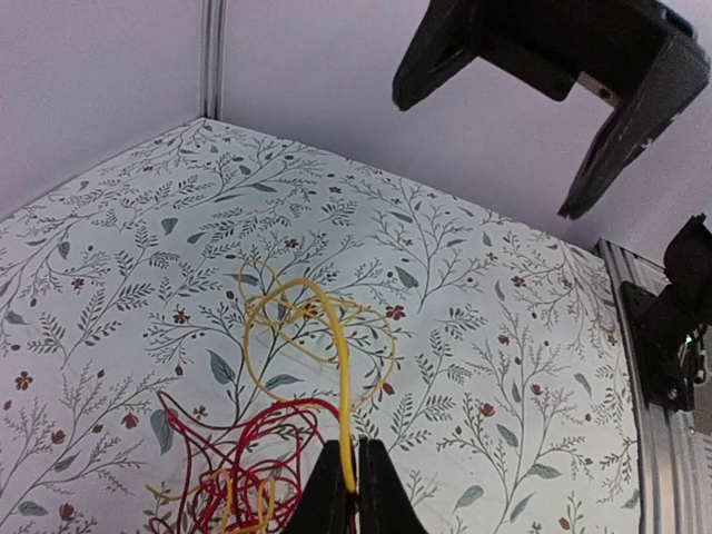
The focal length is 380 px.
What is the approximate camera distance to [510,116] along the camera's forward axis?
1.602ft

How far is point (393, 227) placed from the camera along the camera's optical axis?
0.433 meters

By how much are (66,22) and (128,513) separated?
0.525 metres

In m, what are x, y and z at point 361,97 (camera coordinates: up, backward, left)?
(0.258, -0.557, -0.013)

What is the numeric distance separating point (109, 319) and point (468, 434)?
292mm

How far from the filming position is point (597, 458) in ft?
0.769

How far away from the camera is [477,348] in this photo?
31.1cm

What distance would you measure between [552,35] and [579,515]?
30.1 centimetres

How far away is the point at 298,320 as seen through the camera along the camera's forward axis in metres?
0.303

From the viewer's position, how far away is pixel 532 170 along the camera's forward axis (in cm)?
52.0

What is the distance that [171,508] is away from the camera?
17.1cm

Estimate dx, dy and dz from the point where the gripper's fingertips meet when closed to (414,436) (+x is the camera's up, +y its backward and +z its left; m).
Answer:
(-0.068, -0.146, -0.042)

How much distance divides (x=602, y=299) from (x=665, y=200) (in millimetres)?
236

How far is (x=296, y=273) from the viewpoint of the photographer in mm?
346

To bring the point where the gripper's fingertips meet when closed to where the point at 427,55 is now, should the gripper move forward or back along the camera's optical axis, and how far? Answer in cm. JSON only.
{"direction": "forward", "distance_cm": 2.4}

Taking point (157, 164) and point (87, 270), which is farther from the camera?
point (157, 164)

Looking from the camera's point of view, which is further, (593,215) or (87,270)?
(593,215)

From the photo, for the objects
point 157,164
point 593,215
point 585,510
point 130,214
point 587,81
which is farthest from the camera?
point 593,215

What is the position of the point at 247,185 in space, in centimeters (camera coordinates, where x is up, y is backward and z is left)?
(9.5, -45.2, 13.0)

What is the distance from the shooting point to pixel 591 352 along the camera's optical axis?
0.326m

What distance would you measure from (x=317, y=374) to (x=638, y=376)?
12.89 inches

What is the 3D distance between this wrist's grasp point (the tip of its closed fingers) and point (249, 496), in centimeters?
14.3

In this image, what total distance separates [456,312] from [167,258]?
0.276m

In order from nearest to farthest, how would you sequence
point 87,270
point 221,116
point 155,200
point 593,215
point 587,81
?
point 587,81
point 87,270
point 155,200
point 593,215
point 221,116

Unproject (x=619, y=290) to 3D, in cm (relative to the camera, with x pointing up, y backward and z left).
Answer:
(-3.9, -42.0, -35.5)

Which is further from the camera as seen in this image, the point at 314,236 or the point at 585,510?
the point at 314,236

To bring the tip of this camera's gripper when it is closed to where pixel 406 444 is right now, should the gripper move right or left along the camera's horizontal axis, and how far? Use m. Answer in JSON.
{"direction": "right", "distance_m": 0.036}
